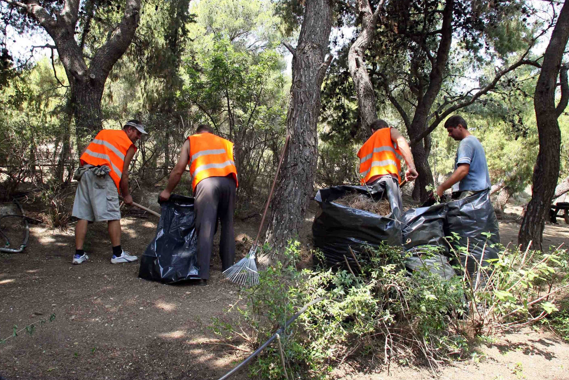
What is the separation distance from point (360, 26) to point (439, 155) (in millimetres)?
24579

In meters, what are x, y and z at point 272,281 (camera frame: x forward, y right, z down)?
(2.10, -0.07, 0.49)

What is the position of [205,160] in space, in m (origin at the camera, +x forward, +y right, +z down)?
(3.72, -0.78, -0.29)

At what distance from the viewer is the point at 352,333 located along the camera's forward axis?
7.78ft

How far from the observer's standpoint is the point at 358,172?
672 centimetres

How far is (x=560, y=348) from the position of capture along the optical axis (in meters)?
2.63

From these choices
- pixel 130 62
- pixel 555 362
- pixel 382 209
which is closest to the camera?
pixel 555 362

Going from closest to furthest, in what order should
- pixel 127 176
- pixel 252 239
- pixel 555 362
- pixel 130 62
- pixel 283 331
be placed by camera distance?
pixel 283 331 → pixel 555 362 → pixel 127 176 → pixel 252 239 → pixel 130 62

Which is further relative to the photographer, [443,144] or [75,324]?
[443,144]

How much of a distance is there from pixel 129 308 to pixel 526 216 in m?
4.74

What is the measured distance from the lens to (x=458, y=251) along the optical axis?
2.97 metres

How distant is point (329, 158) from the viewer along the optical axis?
7.33 meters

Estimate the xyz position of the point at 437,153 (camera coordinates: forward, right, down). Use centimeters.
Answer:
(3106, 1191, -290)

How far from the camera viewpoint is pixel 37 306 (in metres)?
2.84

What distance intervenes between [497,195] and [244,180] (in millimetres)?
13904

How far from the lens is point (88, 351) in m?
2.26

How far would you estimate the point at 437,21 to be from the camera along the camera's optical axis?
31.3 ft

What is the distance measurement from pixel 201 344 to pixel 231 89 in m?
4.12

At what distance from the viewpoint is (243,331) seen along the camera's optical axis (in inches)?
92.6

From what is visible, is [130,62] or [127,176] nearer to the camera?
[127,176]

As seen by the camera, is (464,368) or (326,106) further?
(326,106)

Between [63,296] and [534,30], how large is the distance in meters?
10.2

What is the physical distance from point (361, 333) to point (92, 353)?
1.56m
